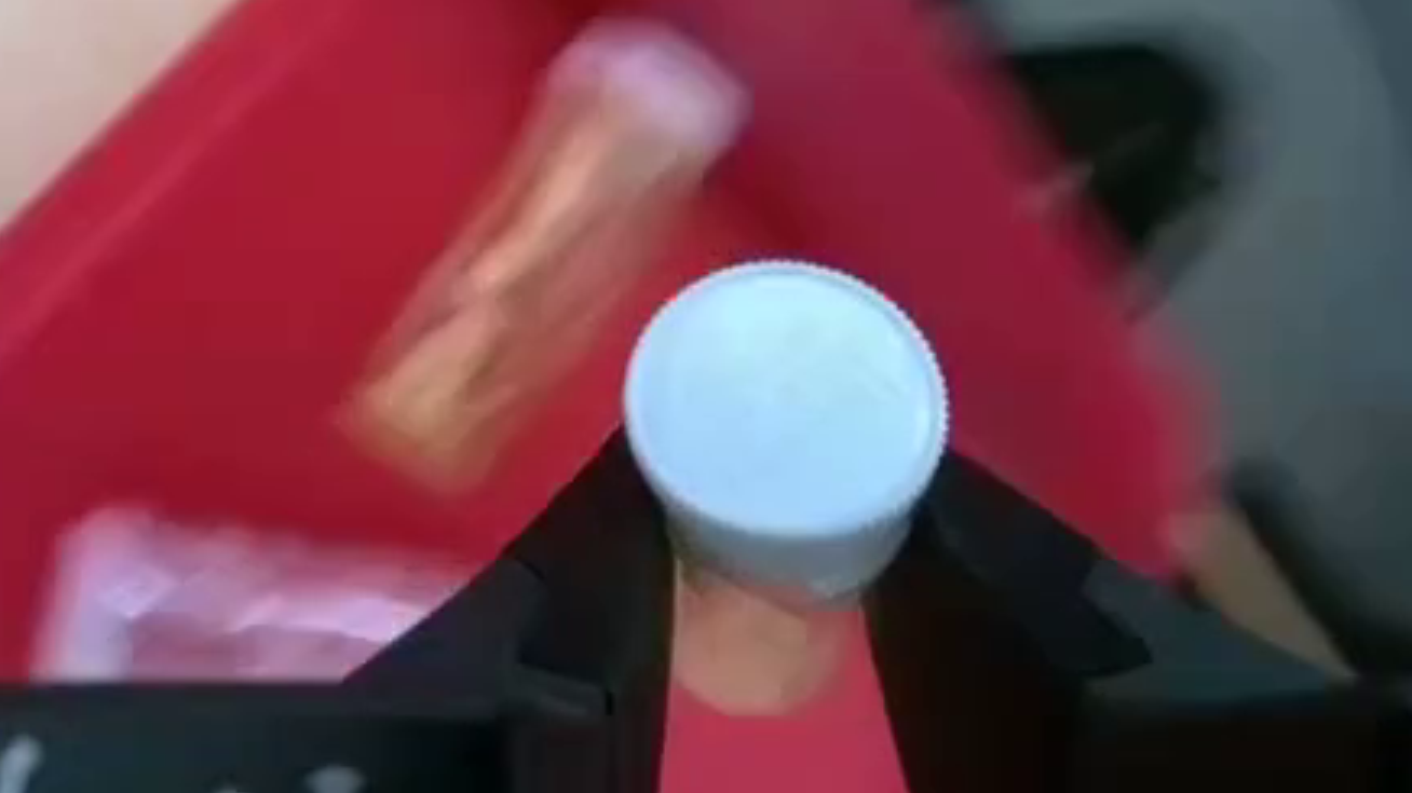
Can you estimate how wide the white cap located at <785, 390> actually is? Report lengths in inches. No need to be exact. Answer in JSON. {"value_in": 1}
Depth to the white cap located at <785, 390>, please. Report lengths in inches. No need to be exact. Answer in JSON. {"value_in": 3}
